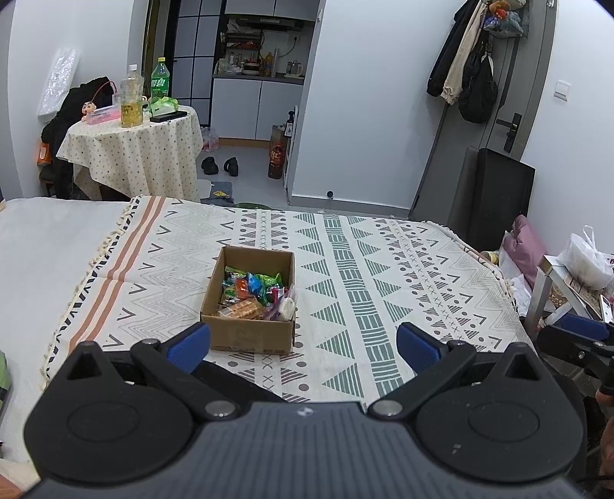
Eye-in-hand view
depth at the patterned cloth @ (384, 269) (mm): 756
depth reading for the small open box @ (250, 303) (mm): 514
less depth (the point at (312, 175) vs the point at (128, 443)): point at (128, 443)
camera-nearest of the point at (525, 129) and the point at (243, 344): point at (243, 344)
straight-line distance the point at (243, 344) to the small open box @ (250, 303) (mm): 82
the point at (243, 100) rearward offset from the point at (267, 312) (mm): 1985
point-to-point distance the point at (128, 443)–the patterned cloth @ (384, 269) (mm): 759
